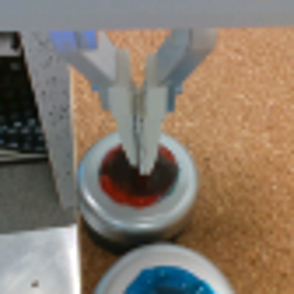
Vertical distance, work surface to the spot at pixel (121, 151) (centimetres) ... 4
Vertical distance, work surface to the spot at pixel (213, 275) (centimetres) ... 4
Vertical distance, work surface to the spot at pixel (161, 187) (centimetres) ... 4
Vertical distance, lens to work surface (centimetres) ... 20
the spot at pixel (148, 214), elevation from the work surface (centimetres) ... 4
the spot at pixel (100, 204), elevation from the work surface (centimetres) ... 4
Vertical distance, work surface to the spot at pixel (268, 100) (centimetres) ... 0
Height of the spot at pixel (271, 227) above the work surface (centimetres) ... 0
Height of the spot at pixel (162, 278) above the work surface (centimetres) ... 4
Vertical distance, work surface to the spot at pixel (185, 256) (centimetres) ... 4
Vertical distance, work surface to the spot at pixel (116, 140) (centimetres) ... 4
